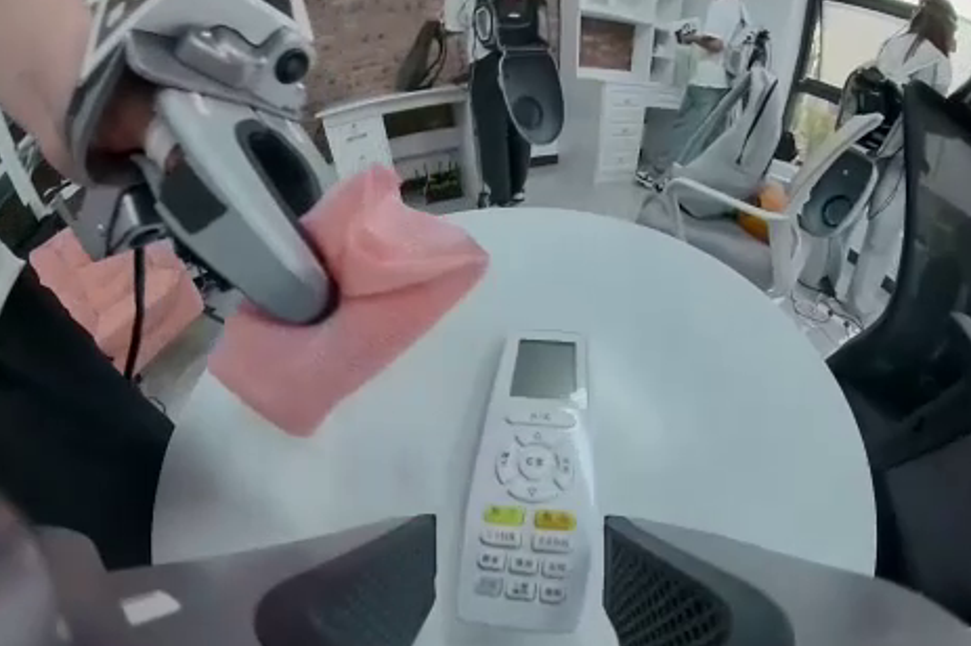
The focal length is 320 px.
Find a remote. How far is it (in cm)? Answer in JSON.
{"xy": [533, 519], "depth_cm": 12.1}
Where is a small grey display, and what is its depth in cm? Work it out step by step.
Position in the image: (548, 365)
Edges: (514, 369), (575, 369)
Apparent span = 575 - 514 = 61 px
Physical span ~ 3.4 cm
Distance from the camera = focal length * physical span / apparent span = 320 * 3.4 / 61 = 17.8 cm
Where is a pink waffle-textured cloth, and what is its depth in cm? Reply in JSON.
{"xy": [403, 265], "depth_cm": 9.6}
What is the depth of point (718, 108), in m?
0.631
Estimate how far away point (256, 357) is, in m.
0.093
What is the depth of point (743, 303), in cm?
22.0
